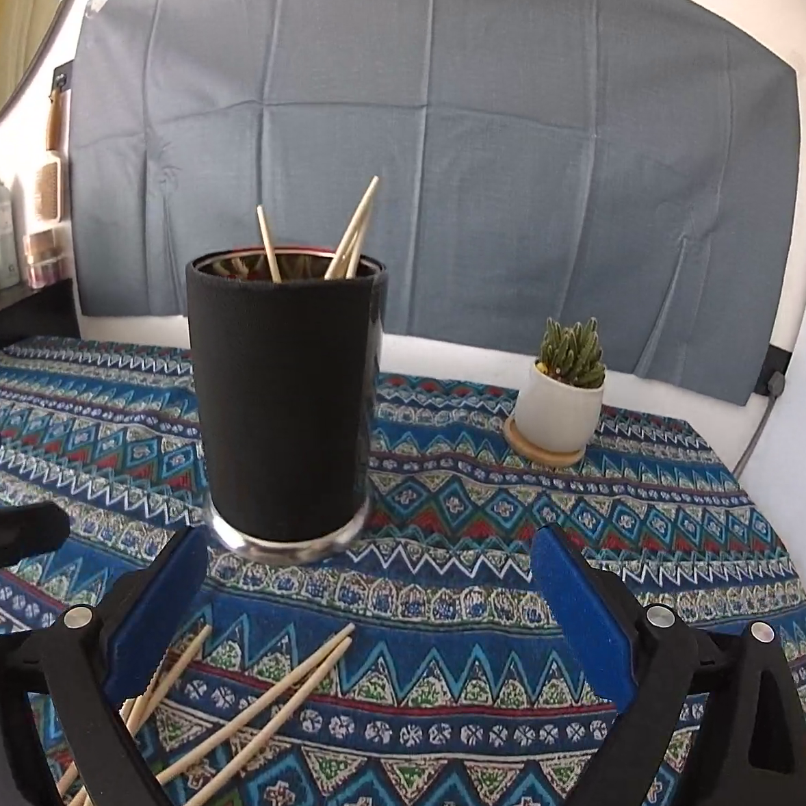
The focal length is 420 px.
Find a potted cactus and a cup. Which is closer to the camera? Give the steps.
Potted cactus: at (556, 416), depth ≈ 32.6 cm
Cup: at (287, 357), depth ≈ 18.1 cm
Compare the depths: 18.1 < 32.6
Closer to the camera: cup
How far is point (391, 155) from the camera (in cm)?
43.7
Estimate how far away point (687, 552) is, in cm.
24.7
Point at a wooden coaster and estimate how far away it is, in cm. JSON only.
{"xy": [553, 459], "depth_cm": 33.9}
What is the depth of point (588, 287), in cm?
47.1
